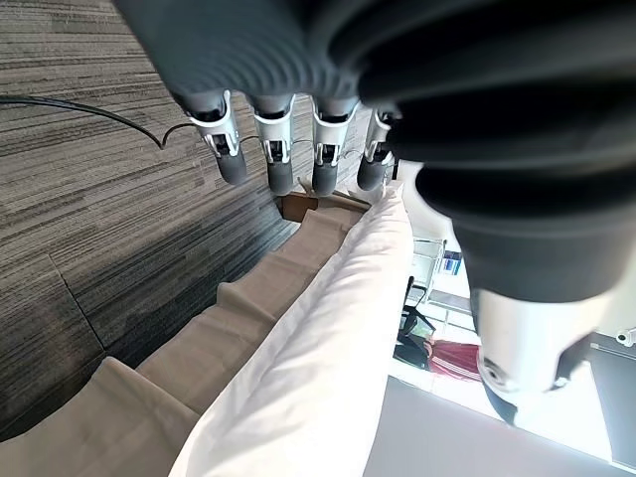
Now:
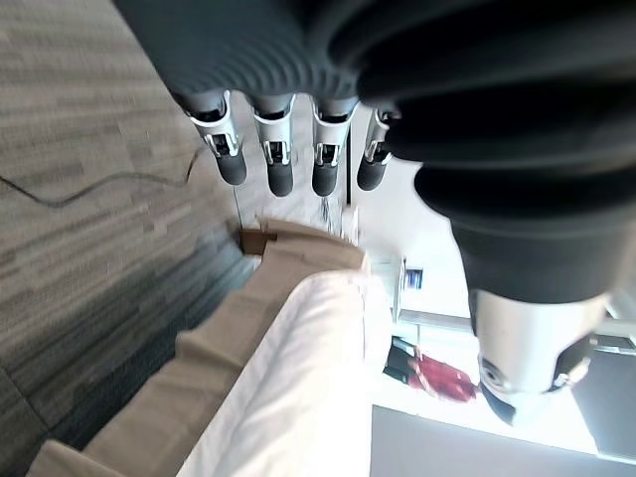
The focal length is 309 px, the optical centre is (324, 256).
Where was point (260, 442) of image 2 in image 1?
[285, 388]
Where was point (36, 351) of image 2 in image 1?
[98, 281]
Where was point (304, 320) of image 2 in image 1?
[335, 288]
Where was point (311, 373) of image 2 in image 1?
[336, 335]
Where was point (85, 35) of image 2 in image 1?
out of view
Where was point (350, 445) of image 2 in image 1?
[364, 405]
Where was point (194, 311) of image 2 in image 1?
[233, 265]
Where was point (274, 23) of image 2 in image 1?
on the gripper
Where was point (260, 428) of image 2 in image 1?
[287, 376]
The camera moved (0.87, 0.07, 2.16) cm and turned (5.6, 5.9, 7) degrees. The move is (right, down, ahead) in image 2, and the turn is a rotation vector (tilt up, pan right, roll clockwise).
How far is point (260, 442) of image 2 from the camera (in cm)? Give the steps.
In image 1: (285, 388)
Lens distortion: small
With the camera's turn undone = (285, 388) rotated by (-5.6, -5.9, -7) degrees = (269, 434)
Parallax in x = 269 − 260 = 9 px, too small to triangulate
Estimated depth ≈ 45.6 cm
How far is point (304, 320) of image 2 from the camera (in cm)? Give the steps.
In image 1: (335, 288)
Lens distortion: small
With the camera's turn undone = (335, 288) rotated by (-5.6, -5.9, -7) degrees = (309, 319)
Parallax in x = 309 − 304 = 5 px, too small to triangulate
Estimated depth ≈ 68.4 cm
